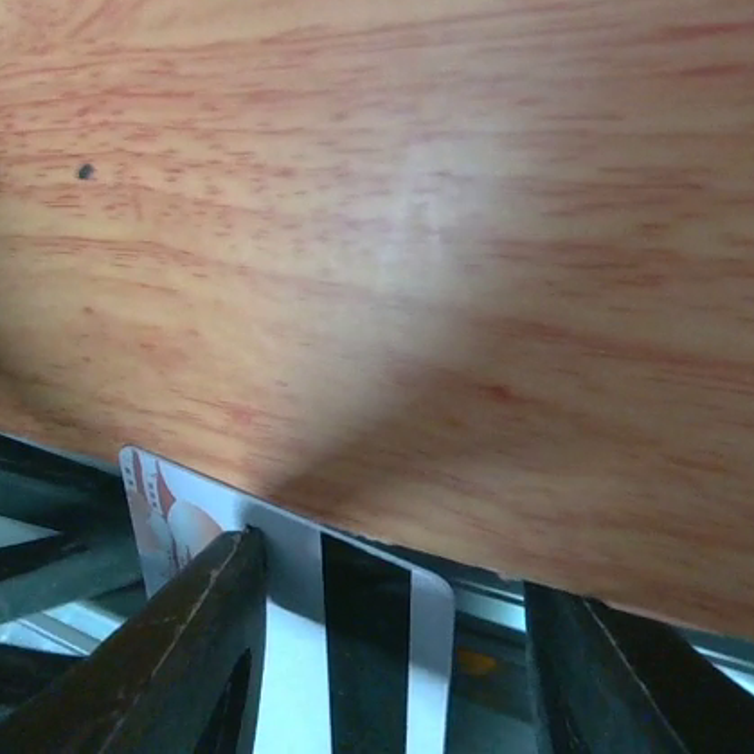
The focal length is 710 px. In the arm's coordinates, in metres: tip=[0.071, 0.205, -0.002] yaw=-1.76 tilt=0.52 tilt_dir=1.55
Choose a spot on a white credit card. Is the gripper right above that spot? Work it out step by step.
White credit card: at (357, 655)
Spot straight below the gripper: (395, 567)
Error right in the image ~ -0.002 m
Error up in the image ~ -0.014 m
Image right, in the arm's axes = (cos(yaw), sin(yaw)) = (cos(-1.76), sin(-1.76)) = (-0.188, -0.982)
Image up, in the arm's axes = (-sin(yaw), cos(yaw)) = (0.982, -0.188)
Move = error right * image right + error up * image up = -0.002 * (-0.188, -0.982) + (-0.014) * (0.982, -0.188) = (-0.013, 0.005) m
Target = tip + move = (0.071, 0.205) + (-0.013, 0.005) = (0.058, 0.210) m
Distance to move = sqrt((-0.013)**2 + 0.005**2) = 0.014 m
Lined up (within 0.02 m)? 0.014 < 0.02, so yes
